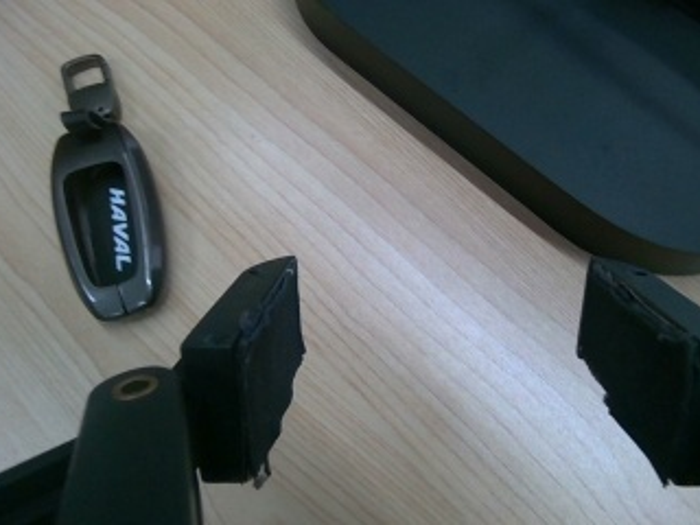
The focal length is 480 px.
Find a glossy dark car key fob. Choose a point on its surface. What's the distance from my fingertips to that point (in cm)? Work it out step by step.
Where the fingertips would meet: at (437, 289), depth ≈ 11.2 cm
Glossy dark car key fob: at (108, 217), depth ≈ 19.5 cm
Forward = object depth - fingertip depth = 19.5 - 11.2 = 8.3 cm
Right of the fingertips ≈ -12.9 cm
Down from the fingertips ≈ -2.5 cm
Total distance = √(forward² + right² + down²) = √(8.3² + (-12.9)² + (-2.5)²) = 15.5 cm
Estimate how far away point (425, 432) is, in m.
0.187
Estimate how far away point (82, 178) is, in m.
0.198
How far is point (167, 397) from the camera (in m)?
0.062
